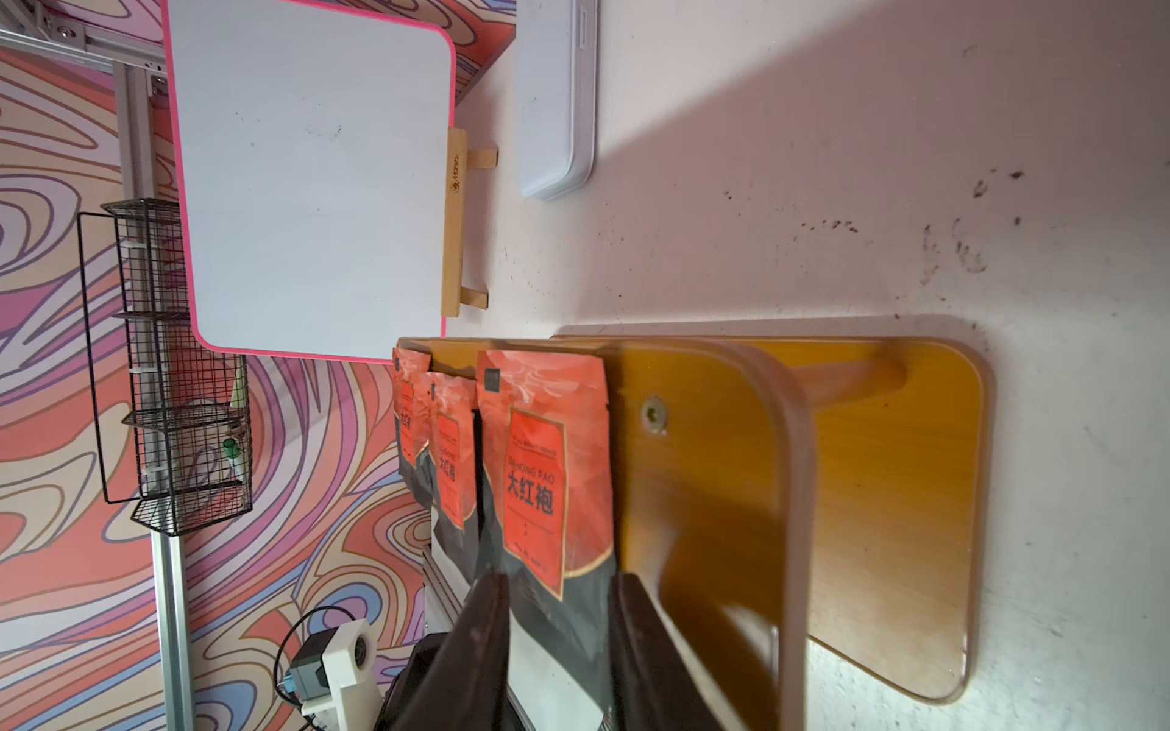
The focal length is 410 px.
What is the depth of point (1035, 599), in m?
0.145
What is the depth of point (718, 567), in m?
0.083
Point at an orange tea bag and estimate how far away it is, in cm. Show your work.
Position in the image: (542, 394)
Edge pixels: (545, 352), (546, 649)
Apparent span = sqrt((546 - 545)**2 + (649 - 352)**2) = 297 px
True span ~ 8.8 cm
Distance from the camera = focal length * true span / apparent span = 410 * 8.8 / 297 = 12.1 cm
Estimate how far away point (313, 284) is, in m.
0.472
